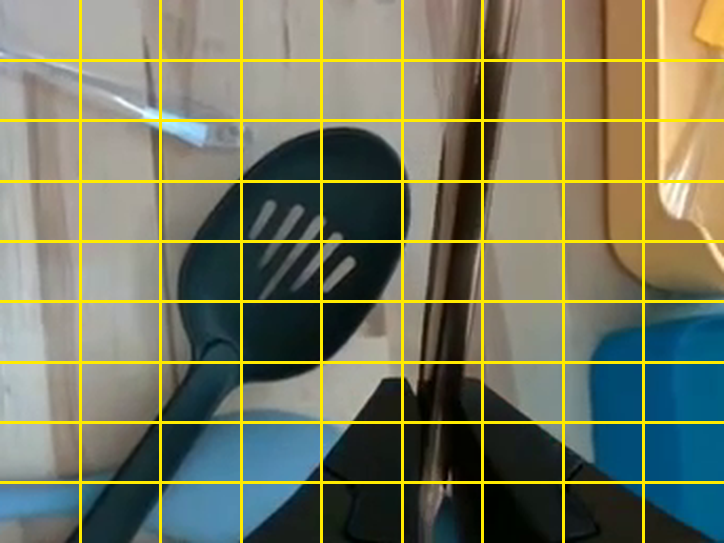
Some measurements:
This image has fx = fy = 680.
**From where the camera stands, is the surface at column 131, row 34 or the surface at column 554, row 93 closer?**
surface at column 131, row 34

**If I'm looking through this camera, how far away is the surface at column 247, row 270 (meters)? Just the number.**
0.26

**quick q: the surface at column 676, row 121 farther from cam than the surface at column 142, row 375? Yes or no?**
Yes.

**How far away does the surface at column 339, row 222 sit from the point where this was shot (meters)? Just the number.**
0.27

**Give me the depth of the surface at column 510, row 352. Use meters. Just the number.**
0.30

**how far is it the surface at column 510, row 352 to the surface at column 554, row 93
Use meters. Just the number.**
0.12

